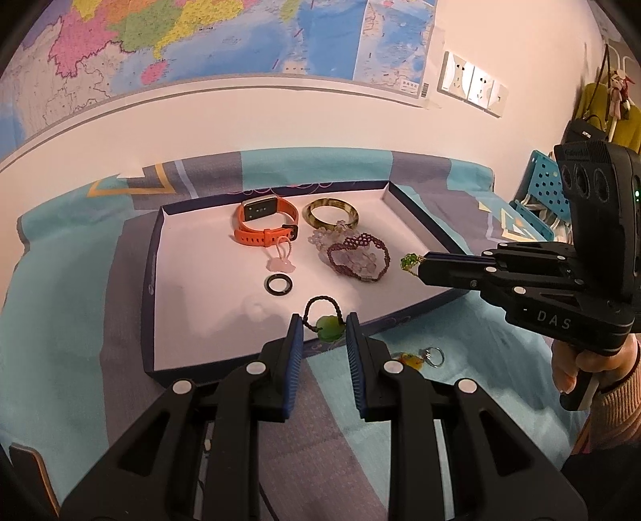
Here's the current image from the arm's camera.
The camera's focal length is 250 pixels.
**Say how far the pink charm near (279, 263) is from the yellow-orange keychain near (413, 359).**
5.4 in

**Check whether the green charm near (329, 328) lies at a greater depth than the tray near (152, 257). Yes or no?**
No

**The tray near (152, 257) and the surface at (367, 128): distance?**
14.1 in

